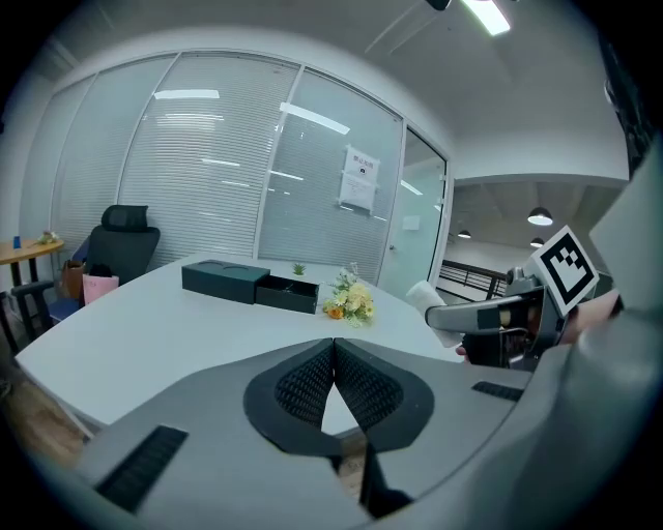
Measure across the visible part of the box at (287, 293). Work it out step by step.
True size ≈ 16.6 cm
Opposite edges: (257, 288), (316, 299)
Size in pixels = √((316 - 257)² + (299 - 288)²) = 60 px
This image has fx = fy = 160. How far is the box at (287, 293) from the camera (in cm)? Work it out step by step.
Depth = focal length · true size / size in pixels = 160 · 16.6 / 60 = 44.3 cm
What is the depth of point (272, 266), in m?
0.865
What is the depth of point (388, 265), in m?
1.697
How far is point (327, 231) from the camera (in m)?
1.197
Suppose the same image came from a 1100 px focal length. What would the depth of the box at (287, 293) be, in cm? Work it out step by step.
Depth = focal length · true size / size in pixels = 1100 · 16.6 / 60 = 304.3 cm
